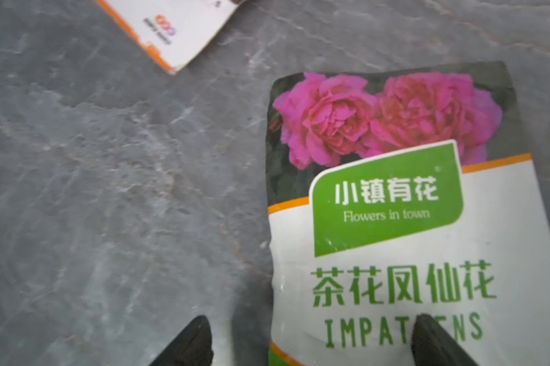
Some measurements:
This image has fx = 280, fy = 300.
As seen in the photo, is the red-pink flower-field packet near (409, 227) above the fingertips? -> Yes.
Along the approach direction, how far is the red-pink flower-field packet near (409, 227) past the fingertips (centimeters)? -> Still 2.1cm.
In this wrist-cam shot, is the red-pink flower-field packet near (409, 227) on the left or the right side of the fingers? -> For the red-pink flower-field packet near (409, 227), it's right.
